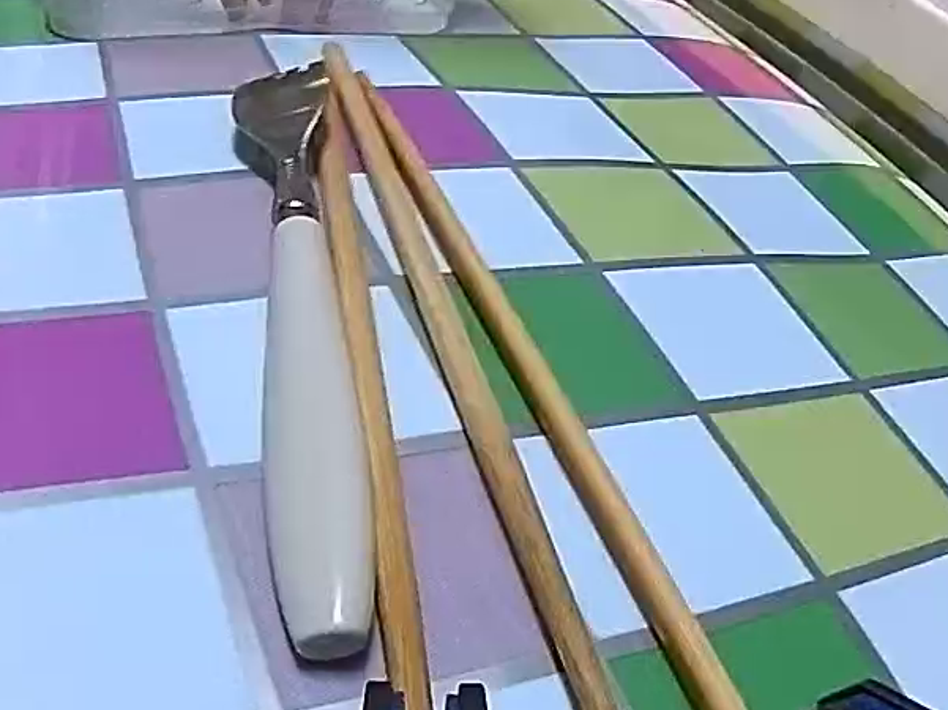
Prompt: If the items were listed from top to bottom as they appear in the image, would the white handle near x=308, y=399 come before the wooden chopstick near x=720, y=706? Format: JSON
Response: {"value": "yes"}

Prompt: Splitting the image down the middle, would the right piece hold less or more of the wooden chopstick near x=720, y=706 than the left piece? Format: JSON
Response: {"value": "more"}

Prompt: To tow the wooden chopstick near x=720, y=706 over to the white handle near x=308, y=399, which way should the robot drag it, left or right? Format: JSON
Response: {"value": "left"}

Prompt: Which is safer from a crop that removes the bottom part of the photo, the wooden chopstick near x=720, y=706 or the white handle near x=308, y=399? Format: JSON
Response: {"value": "the white handle"}

